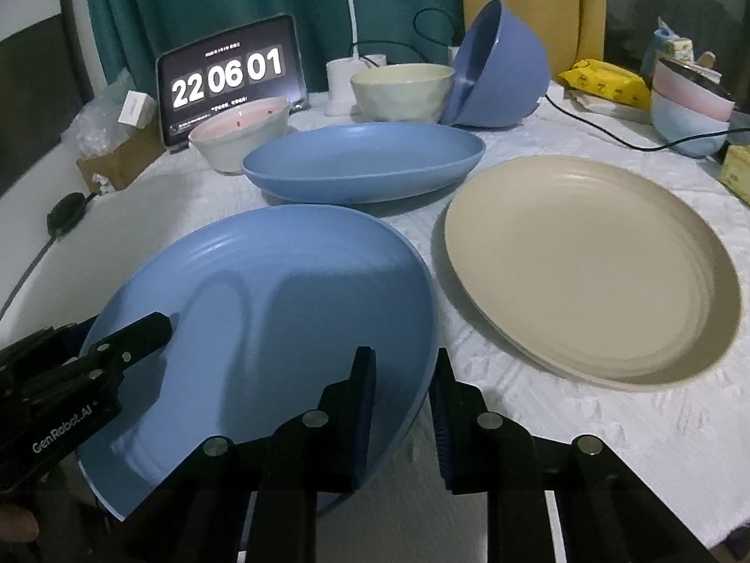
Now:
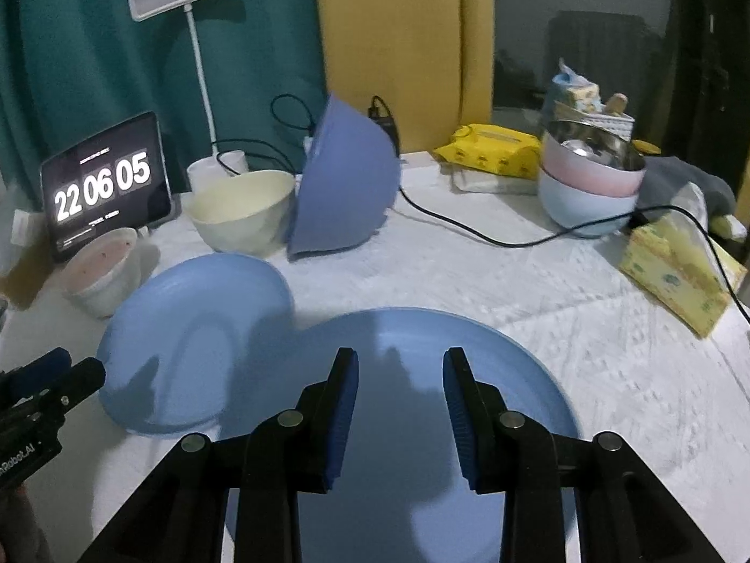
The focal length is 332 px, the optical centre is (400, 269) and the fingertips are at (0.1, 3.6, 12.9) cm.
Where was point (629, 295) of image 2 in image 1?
[729, 197]
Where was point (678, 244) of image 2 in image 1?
out of view
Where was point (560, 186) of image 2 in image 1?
[671, 104]
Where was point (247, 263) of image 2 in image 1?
[420, 124]
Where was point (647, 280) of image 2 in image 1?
[741, 188]
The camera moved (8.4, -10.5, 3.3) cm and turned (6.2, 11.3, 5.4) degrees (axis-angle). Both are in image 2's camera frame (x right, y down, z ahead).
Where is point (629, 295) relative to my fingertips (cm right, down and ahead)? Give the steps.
Same point in image 1: (729, 197)
Lens distortion: too large to triangulate
Estimated depth ≈ 25.4 cm
Right of the camera ≈ 21.3 cm
Down from the camera ≈ 2.5 cm
Offset = (right, down, depth) − fingertips = (21.3, 2.5, 25.4) − (0.1, 3.6, 12.9) = (21.2, -1.1, 12.5) cm
Between the fingers? no
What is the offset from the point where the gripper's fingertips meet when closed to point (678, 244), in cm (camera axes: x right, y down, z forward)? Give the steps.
Same point in image 1: out of view, so can't triangulate
Estimated depth ≈ 21.4 cm
Right of the camera ≈ 24.5 cm
Down from the camera ≈ -2.1 cm
Offset = (right, down, depth) − fingertips = (24.5, -2.1, 21.4) − (0.1, 3.6, 12.9) = (24.4, -5.7, 8.5) cm
Between the fingers? no
